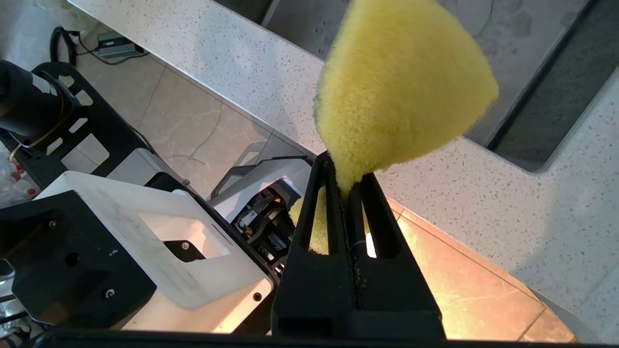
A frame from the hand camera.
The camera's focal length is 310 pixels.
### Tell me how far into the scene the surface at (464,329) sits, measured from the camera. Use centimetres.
About 107.6 centimeters.

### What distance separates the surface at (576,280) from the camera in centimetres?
About 31.0 centimeters.

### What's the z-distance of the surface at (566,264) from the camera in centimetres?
About 31.2 centimeters.

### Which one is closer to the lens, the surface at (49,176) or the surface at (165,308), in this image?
The surface at (165,308).

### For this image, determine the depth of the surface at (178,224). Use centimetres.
About 35.7 centimeters.

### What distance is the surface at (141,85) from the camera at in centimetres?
About 140.5 centimeters.

